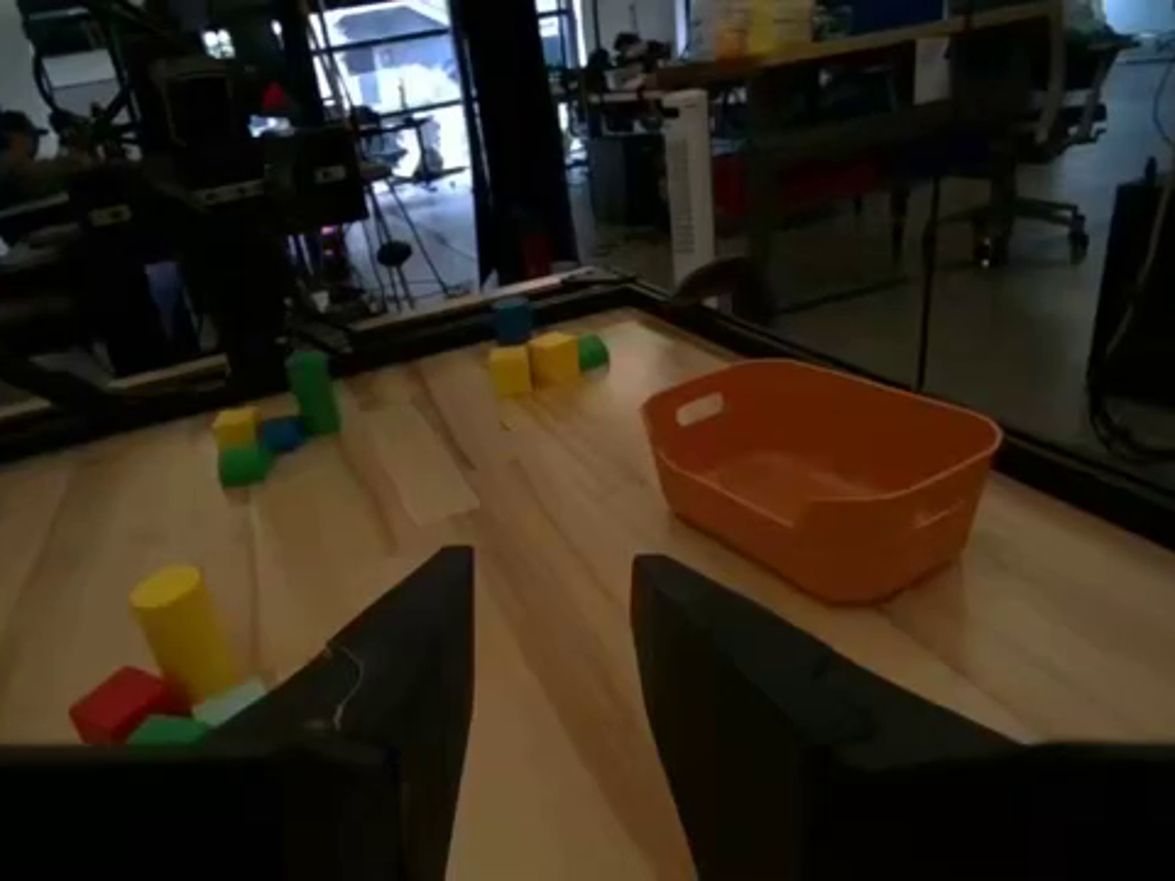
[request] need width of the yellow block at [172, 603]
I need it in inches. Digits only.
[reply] 1.1
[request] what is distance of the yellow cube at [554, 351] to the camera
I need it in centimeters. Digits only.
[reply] 63.9
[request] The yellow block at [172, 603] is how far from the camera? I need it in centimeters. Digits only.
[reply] 32.4
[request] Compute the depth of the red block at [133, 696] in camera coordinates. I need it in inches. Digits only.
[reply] 12.5
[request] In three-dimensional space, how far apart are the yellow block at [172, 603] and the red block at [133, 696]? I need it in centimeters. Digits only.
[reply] 3.9
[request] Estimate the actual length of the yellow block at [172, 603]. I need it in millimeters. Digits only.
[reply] 57
